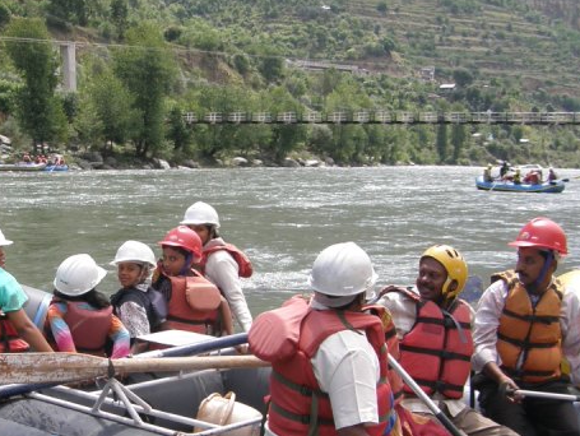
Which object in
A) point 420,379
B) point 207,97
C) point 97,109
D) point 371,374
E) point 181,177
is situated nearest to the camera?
point 371,374

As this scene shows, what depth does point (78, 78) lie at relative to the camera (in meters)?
67.8

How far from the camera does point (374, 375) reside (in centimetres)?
318

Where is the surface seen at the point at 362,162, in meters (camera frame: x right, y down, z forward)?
(5.54, -4.26, 72.42)

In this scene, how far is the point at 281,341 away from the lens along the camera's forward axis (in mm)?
3320

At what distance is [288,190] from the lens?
35.4 metres

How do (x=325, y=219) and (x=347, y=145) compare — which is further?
(x=347, y=145)

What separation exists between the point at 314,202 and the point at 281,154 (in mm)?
30866

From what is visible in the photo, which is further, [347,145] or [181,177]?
[347,145]

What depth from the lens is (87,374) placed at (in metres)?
4.59

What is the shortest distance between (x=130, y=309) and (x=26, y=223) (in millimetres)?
15362

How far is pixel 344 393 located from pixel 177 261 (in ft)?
10.2

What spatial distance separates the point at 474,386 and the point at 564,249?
868 millimetres

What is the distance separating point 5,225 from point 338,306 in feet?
59.5

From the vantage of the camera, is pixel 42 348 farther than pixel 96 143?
No

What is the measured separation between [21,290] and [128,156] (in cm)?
4559

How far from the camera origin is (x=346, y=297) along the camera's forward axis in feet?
10.7

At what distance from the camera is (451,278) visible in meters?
4.50

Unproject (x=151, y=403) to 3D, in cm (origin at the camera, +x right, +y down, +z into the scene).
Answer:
(-84, 112, 536)

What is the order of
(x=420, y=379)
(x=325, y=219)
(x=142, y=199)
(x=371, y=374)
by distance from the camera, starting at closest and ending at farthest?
(x=371, y=374)
(x=420, y=379)
(x=325, y=219)
(x=142, y=199)

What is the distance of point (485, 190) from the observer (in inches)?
1539

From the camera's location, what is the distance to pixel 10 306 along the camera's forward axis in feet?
17.1

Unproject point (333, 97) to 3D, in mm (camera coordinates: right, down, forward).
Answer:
(3650, -10529, 81656)
